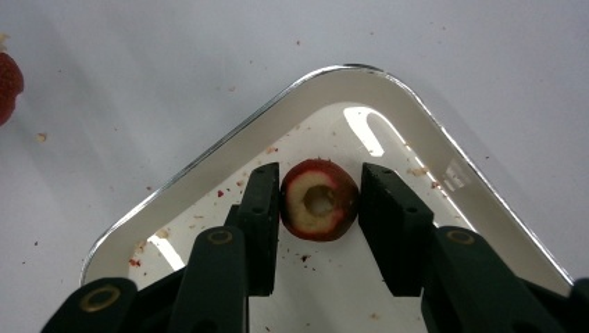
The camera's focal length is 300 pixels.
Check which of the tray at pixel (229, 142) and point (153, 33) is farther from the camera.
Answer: Point (153, 33).
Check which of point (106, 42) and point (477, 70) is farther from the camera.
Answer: Point (106, 42).
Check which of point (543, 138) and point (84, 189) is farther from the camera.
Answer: Point (84, 189).
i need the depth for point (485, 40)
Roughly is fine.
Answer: About 115 mm.
